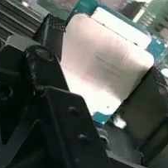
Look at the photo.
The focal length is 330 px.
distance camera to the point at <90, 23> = 140 millimeters.
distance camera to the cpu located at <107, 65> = 150 millimeters.
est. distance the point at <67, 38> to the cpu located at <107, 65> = 22 millimeters.
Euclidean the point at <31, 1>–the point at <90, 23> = 114 millimeters.
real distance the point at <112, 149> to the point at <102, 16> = 165 millimeters.
